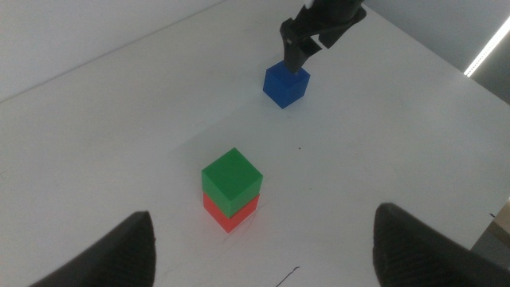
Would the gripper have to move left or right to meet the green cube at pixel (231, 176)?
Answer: Left, I think.
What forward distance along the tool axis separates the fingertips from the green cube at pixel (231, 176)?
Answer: The green cube at pixel (231, 176) is 26.0 centimetres ahead.
